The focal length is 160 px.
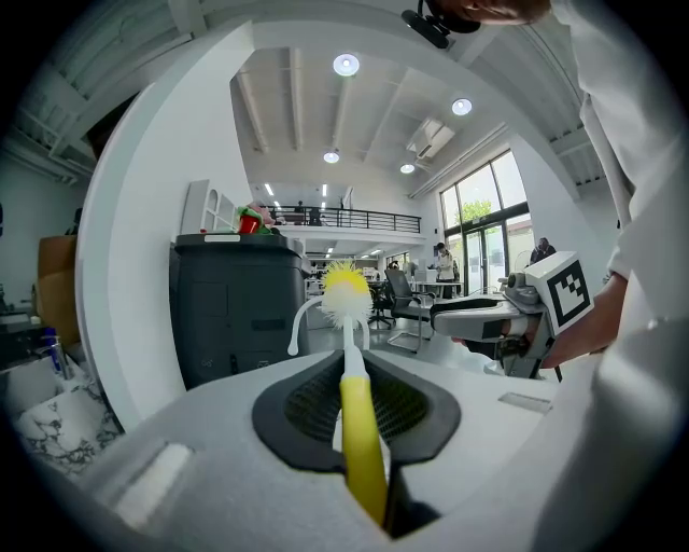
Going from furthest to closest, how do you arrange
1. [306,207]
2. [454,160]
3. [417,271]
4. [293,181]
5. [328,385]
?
[306,207] > [293,181] > [454,160] > [417,271] > [328,385]

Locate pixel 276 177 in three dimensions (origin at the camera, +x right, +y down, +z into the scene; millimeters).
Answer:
(-2496, -3252, 4940)

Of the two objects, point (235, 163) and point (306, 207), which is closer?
point (235, 163)

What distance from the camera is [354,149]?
16.242 ft

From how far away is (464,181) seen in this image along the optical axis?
14.797ft

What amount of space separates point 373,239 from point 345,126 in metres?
3.98

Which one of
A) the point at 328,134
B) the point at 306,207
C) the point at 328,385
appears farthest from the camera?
the point at 306,207

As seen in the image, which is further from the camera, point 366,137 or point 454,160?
point 366,137

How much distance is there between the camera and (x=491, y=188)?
3595mm

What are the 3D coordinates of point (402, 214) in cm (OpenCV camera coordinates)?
(221.3, -232.6, 628.0)

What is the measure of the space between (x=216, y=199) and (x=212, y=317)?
1.75 meters

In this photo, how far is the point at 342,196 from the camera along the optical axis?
5970 mm

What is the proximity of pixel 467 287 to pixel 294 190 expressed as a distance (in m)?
7.05

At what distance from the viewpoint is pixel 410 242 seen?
6.37m

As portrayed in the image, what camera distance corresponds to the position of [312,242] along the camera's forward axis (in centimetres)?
613.0

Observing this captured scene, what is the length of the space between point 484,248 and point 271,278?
5.81 meters

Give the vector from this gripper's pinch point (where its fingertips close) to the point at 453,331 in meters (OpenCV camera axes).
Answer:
(0.114, 0.017, 0.053)

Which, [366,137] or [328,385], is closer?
[328,385]

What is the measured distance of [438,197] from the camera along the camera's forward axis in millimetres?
5596

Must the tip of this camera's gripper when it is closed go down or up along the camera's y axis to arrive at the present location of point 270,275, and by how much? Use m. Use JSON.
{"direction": "up", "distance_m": 0.036}

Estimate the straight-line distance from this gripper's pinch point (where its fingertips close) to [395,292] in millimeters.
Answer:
1884

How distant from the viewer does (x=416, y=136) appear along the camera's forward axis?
3.87 metres

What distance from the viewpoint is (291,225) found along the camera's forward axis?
5.53 meters

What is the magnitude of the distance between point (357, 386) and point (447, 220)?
22.903 ft

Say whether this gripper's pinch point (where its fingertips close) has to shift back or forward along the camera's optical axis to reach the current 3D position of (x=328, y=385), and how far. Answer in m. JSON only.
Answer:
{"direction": "back", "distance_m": 0.027}

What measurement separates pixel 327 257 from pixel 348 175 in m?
3.29

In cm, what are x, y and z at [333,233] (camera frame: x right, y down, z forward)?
(-54.1, -137.6, 586.8)
